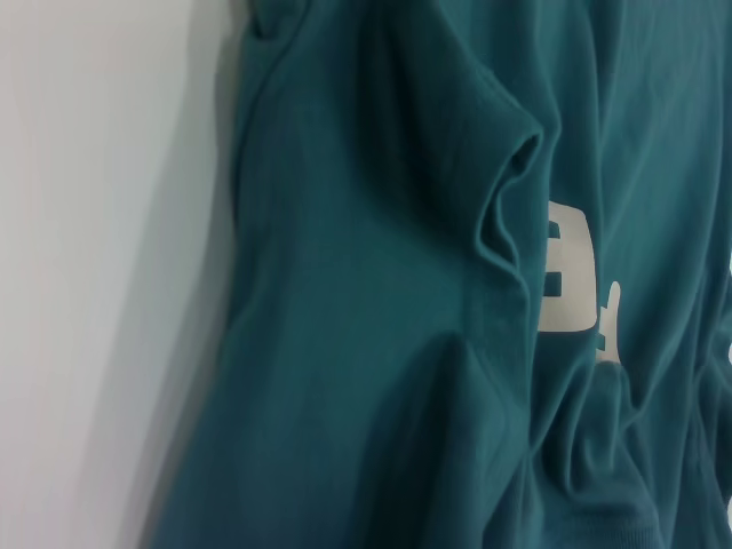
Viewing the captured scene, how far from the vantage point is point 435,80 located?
7.07 inches

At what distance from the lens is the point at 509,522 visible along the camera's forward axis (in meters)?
0.204

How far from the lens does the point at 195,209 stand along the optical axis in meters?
0.153

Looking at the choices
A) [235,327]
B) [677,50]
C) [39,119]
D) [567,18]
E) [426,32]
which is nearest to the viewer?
[39,119]

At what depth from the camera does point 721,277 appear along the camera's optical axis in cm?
43.0

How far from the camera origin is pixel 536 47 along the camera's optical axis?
24.9 cm

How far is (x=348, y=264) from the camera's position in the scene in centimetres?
17.4

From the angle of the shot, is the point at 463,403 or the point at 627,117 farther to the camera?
the point at 627,117

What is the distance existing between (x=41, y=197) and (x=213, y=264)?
0.040 metres

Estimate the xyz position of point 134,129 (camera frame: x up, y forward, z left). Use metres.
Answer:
(0.031, 0.143, 0.046)

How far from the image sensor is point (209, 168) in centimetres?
15.7

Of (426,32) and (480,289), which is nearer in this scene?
(426,32)

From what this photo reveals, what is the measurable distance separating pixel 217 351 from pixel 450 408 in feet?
0.234

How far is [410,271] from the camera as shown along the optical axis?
0.193 metres

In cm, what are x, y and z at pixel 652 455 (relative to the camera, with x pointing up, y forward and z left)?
(-8.4, 33.3, -13.9)

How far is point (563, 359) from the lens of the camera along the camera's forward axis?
0.827 ft

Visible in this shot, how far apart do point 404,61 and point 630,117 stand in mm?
217

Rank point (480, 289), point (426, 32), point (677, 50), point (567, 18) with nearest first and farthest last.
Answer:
point (426, 32), point (480, 289), point (567, 18), point (677, 50)

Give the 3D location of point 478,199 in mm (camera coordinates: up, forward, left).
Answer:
(21, 186, -32)

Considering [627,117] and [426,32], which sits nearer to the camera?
[426,32]

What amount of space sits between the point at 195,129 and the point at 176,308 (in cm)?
4.0

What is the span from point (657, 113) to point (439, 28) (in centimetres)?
25.9

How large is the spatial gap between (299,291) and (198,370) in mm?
29
